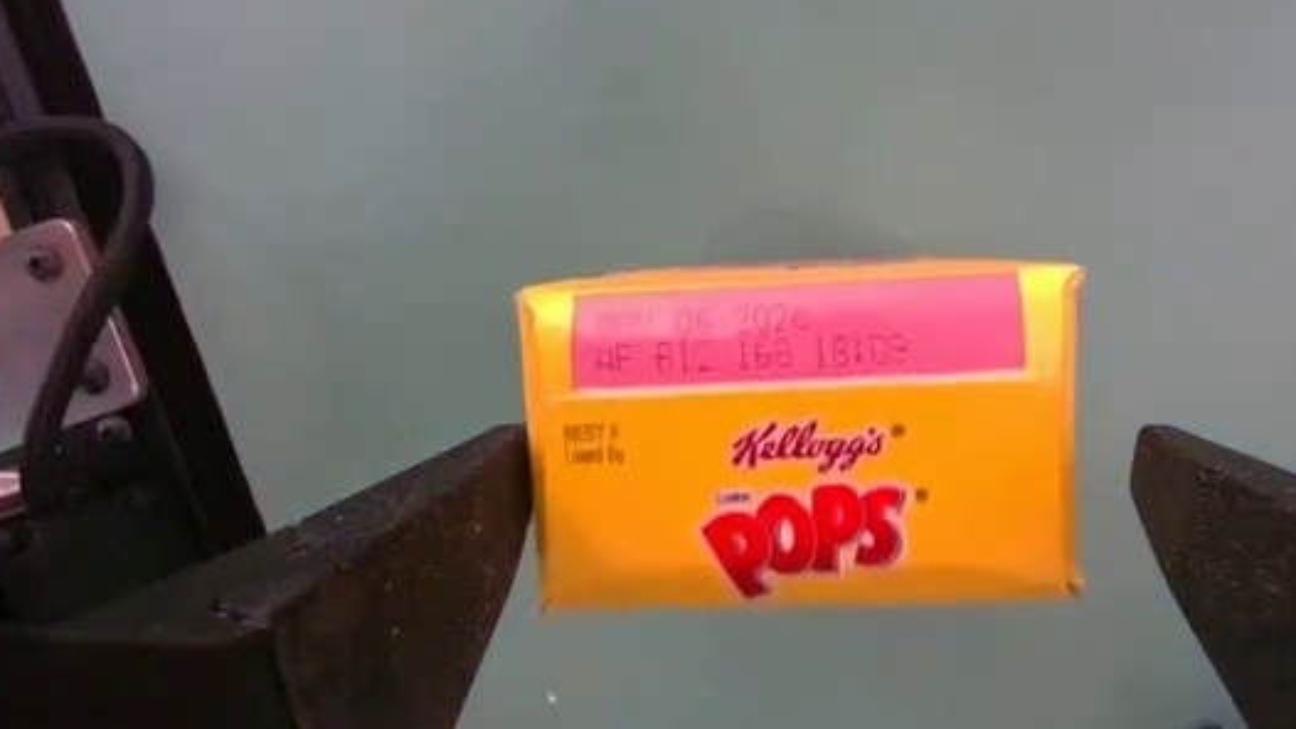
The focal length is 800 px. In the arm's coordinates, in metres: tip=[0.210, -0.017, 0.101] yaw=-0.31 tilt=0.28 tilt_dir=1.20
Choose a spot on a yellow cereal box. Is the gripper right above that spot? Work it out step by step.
Yellow cereal box: pixel (799, 419)
Going straight down, the gripper lands at: (839, 460)
Gap right in the image: about -0.006 m
Gap up in the image: about 0.008 m
Image right, in the arm's axes = (cos(yaw), sin(yaw)) = (cos(-0.31), sin(-0.31)) = (0.952, -0.305)
Image up, in the arm's axes = (-sin(yaw), cos(yaw)) = (0.305, 0.952)
Move = gap right * image right + gap up * image up = -0.006 * (0.952, -0.305) + 0.008 * (0.305, 0.952) = (-0.003, 0.009) m
Target = tip + move = (0.210, -0.017) + (-0.003, 0.009) = (0.207, -0.008) m
Distance to move = sqrt((-0.003)^2 + 0.009^2) = 0.009 m
Lined up (within 0.02 m)? 0.009 < 0.02, so yes
